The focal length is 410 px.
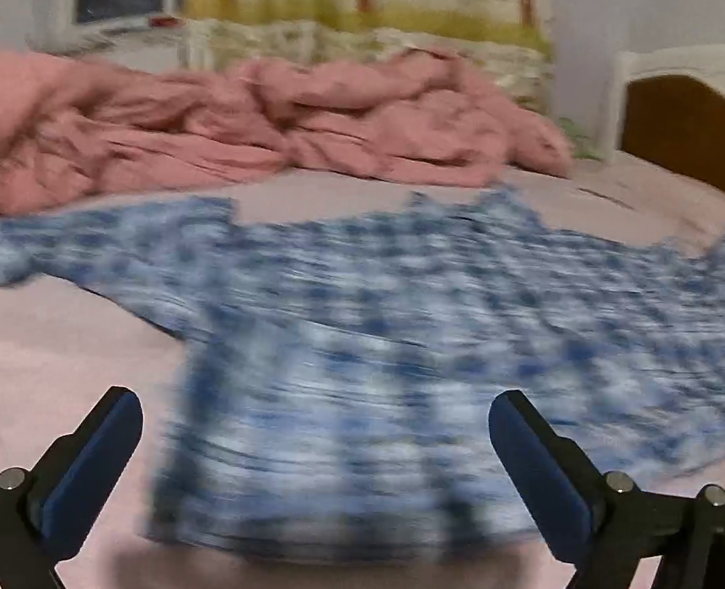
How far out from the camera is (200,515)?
0.158 metres

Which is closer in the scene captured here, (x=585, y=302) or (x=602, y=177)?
(x=585, y=302)

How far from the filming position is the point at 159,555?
13.9cm

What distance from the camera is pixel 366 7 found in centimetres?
104.9

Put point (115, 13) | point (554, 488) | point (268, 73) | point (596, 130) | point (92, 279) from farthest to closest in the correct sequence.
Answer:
1. point (596, 130)
2. point (115, 13)
3. point (268, 73)
4. point (92, 279)
5. point (554, 488)

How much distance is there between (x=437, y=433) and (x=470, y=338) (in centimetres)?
11.4

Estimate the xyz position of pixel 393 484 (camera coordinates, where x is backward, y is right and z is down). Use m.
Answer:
(-0.186, 0.017, 0.093)

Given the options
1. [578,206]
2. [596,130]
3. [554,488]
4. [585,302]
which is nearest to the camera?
[554,488]

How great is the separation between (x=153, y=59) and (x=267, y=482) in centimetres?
133.9

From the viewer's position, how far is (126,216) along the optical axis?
1.338 ft

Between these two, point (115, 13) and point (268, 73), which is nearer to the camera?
point (268, 73)

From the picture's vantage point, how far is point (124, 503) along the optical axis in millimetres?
157

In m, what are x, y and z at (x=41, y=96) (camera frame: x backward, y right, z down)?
(-0.409, -0.461, -0.288)

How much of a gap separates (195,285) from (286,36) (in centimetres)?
98.0

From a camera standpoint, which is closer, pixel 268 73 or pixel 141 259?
pixel 141 259

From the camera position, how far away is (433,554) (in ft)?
0.502

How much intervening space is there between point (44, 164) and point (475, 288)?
24.03 inches

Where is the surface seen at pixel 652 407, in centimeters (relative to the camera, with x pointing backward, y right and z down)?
(-24.2, 21.9, 8.6)

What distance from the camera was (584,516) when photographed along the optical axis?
62mm

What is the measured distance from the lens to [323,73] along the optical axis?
69.4 centimetres

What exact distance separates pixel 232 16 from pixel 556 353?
1216mm

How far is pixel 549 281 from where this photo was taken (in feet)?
1.396

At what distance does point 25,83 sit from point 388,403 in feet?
2.098
